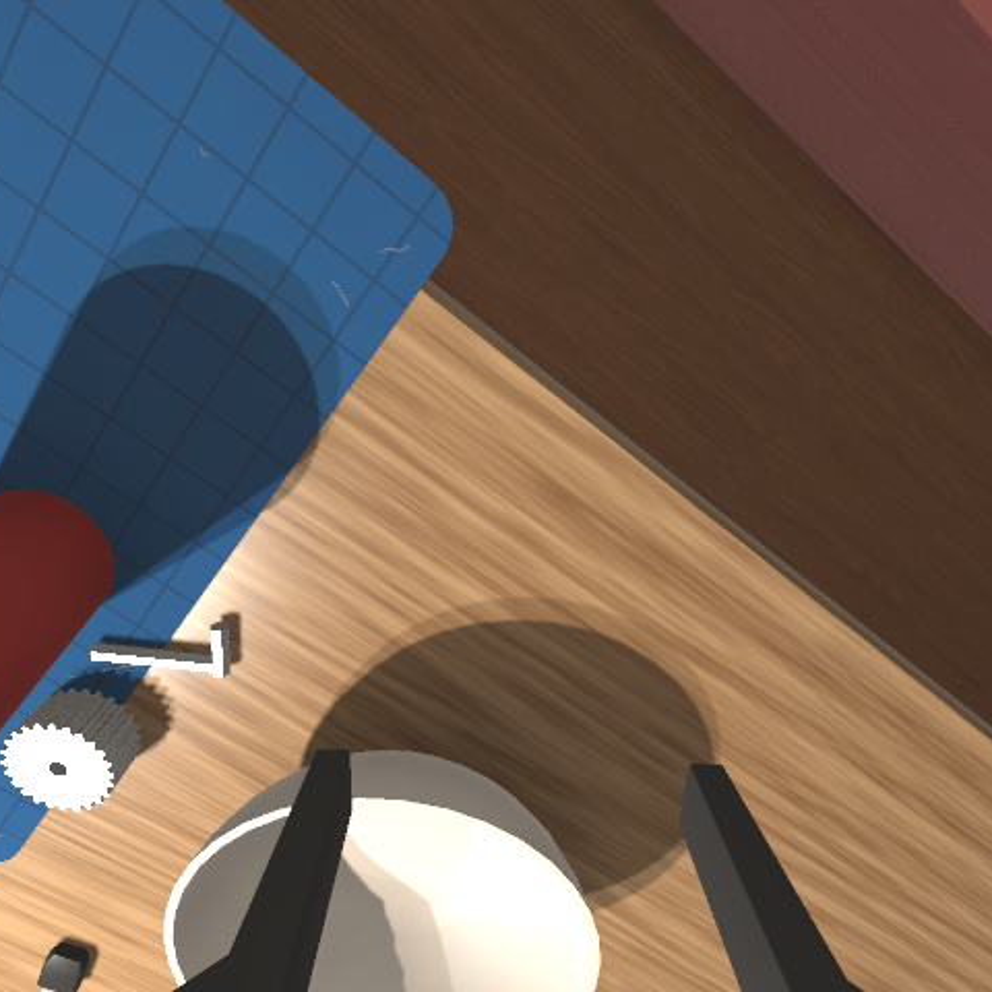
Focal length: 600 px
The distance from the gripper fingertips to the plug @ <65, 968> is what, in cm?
30.3 cm
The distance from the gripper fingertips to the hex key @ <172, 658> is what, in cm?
15.6 cm
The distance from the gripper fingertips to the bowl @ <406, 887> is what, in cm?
18.9 cm
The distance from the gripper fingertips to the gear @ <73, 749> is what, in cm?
18.5 cm
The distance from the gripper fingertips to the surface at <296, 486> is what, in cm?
12.3 cm
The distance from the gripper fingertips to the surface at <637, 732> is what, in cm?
13.8 cm
